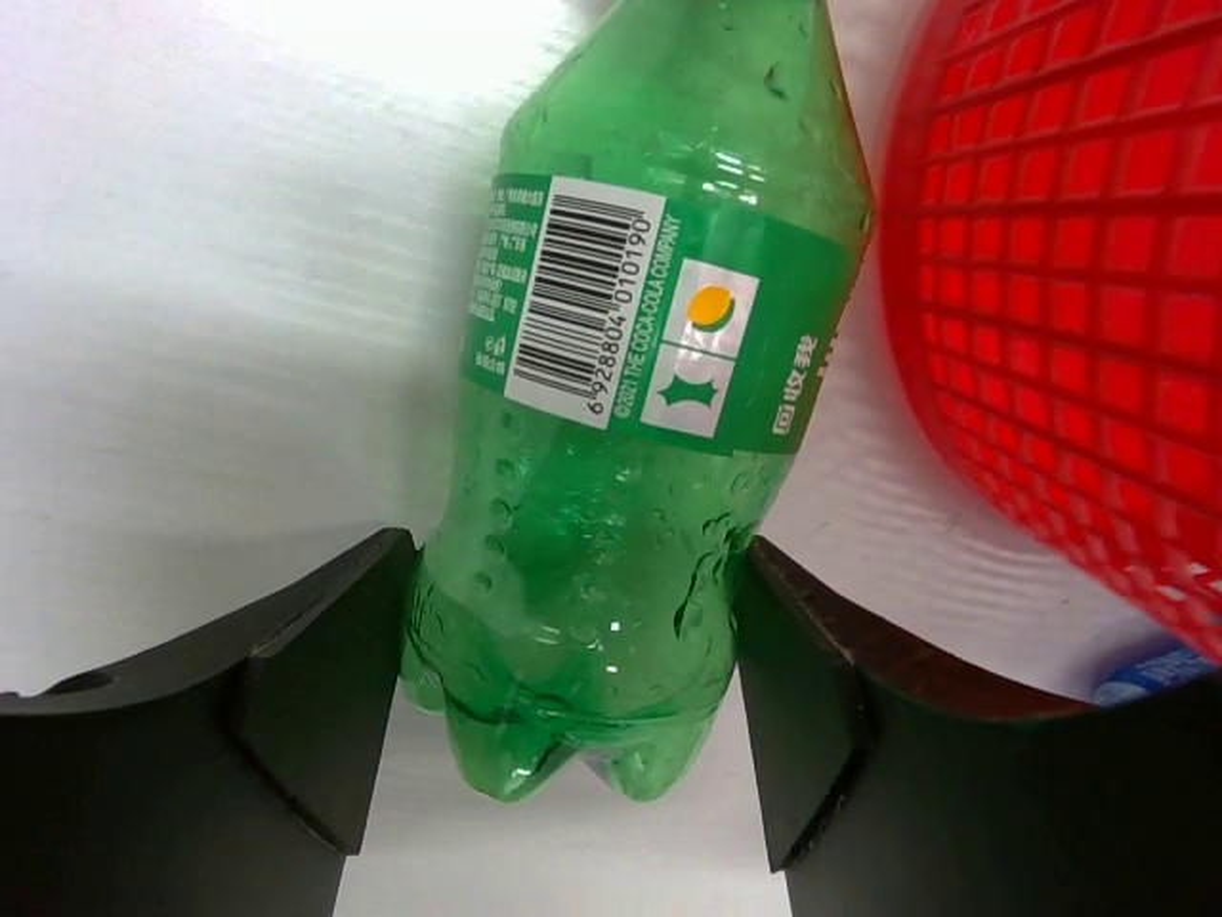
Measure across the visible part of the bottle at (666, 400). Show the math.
True size: about 5.5 cm
Edge pixels: (463, 359), (804, 429)
Apparent size = sqrt((804 - 463)^2 + (429 - 359)^2) = 348 px
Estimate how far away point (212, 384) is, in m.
0.140
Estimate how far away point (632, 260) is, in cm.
10.2
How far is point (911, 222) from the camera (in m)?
0.151
